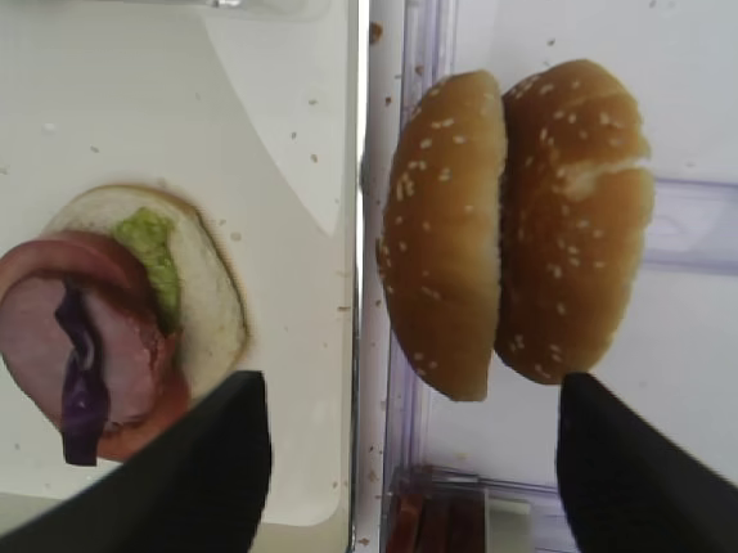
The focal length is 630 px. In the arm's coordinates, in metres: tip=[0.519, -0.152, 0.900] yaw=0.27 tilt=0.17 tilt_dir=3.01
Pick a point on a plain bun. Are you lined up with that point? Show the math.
Plain bun: pixel (439, 253)
Going straight down, the gripper lands at: (435, 339)
Gap right in the picture ≈ 0.000 m
Gap up in the picture ≈ 0.023 m
Picture right, in the arm's axes = (cos(yaw), sin(yaw)) = (cos(0.27), sin(0.27)) = (0.964, 0.267)
Picture up, in the arm's axes = (-sin(yaw), cos(yaw)) = (-0.267, 0.964)
Move = gap right × picture right + gap up × picture up = 0.000 × (0.964, 0.267) + 0.023 × (-0.267, 0.964) = (-0.006, 0.022) m
Target = tip + move = (0.519, -0.152) + (-0.006, 0.022) = (0.513, -0.130) m
Length of the move = √((-0.006)² + 0.022²) = 0.023 m
Lined up (within 0.02 m)? 0.023 ≥ 0.02, so no
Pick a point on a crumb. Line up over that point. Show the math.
Crumb: pixel (376, 30)
Going straight down, the gripper lands at: (435, 339)
Gap right in the picture ≈ -0.034 m
Gap up in the picture ≈ 0.073 m
Picture right, in the arm's axes = (cos(yaw), sin(yaw)) = (cos(0.27), sin(0.27)) = (0.964, 0.267)
Picture up, in the arm's axes = (-sin(yaw), cos(yaw)) = (-0.267, 0.964)
Move = gap right × picture right + gap up × picture up = -0.034 × (0.964, 0.267) + 0.073 × (-0.267, 0.964) = (-0.052, 0.061) m
Target = tip + move = (0.519, -0.152) + (-0.052, 0.061) = (0.467, -0.091) m
Length of the move = √((-0.052)² + 0.061²) = 0.080 m
Lined up to begin with (within 0.02 m)? 0.080 ≥ 0.02, so no
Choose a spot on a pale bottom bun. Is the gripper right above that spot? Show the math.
Pale bottom bun: pixel (212, 322)
Going straight down, the gripper lands at: (435, 339)
Gap right in the picture ≈ -0.095 m
Gap up in the picture ≈ -0.035 m, after correcting for the viewing angle (in raw pixels, the point is above the landing spot)
Picture right, in the arm's axes = (cos(yaw), sin(yaw)) = (cos(0.27), sin(0.27)) = (0.964, 0.267)
Picture up, in the arm's axes = (-sin(yaw), cos(yaw)) = (-0.267, 0.964)
Move = gap right × picture right + gap up × picture up = -0.095 × (0.964, 0.267) + (-0.035) × (-0.267, 0.964) = (-0.082, -0.059) m
Target = tip + move = (0.519, -0.152) + (-0.082, -0.059) = (0.437, -0.211) m
Length of the move = √((-0.082)² + (-0.059)²) = 0.101 m
Lined up (within 0.02 m)? 0.101 ≥ 0.02, so no
